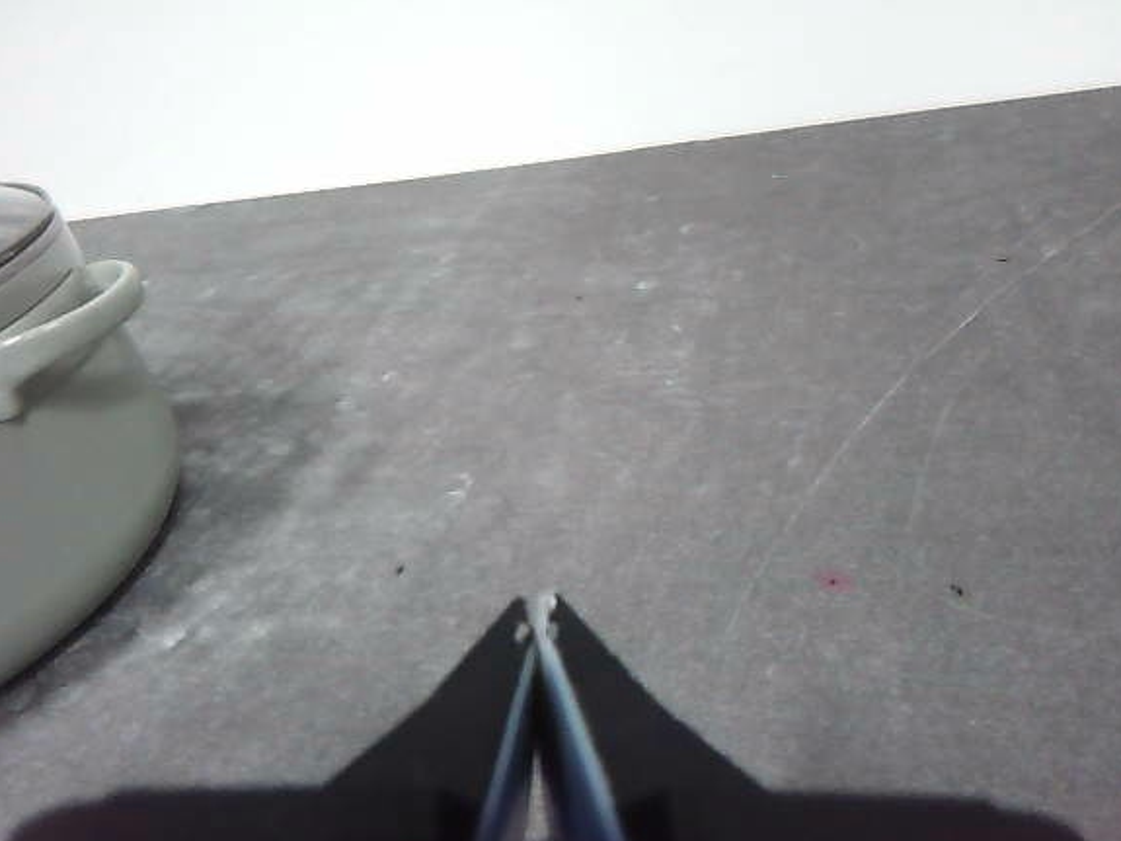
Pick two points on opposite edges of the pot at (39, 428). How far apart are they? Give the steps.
Physical size ≈ 18.7 cm
Edges: (38, 190), (38, 656)
Size in pixels = 656 - 190 = 466 px
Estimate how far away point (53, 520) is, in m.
0.307
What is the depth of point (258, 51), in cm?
77.5
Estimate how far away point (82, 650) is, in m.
0.337
